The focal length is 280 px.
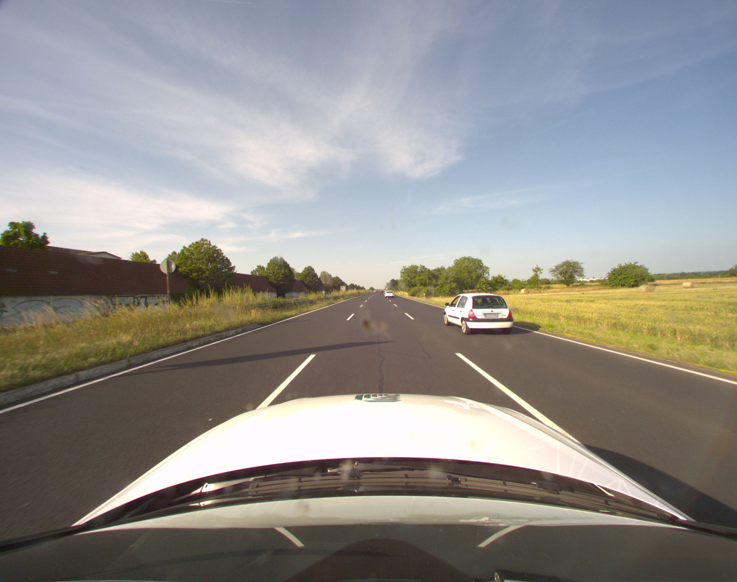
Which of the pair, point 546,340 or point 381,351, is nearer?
point 381,351

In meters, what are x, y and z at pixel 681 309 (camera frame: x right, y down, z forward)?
(17.75, 1.14, 15.93)

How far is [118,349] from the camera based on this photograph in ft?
20.2

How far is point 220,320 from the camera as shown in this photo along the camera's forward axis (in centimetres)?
1084

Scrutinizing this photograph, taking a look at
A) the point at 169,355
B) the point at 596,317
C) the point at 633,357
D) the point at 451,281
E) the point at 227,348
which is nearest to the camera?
the point at 633,357

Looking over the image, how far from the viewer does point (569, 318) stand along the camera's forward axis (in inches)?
568

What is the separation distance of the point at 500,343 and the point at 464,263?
65.0 metres

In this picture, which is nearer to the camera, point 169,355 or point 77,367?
point 77,367

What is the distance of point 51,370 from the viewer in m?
4.76

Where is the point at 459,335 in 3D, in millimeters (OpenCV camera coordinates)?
(2865, 1516, 9191)

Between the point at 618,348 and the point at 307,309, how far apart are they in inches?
765

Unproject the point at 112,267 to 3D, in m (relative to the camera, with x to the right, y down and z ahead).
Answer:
(-29.00, -2.37, 30.63)

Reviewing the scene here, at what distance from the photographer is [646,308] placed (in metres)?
16.0

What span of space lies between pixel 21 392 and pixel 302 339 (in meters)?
5.74

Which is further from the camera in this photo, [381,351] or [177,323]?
[177,323]

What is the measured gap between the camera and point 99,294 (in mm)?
26809

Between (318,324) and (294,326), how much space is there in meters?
1.04

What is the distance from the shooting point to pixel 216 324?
10328mm

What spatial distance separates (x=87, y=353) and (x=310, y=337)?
5.29 m

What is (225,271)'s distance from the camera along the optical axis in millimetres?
43340

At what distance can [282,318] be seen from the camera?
1611cm

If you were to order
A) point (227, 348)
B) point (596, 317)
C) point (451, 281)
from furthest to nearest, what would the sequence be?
point (451, 281)
point (596, 317)
point (227, 348)

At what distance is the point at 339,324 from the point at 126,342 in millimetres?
7623
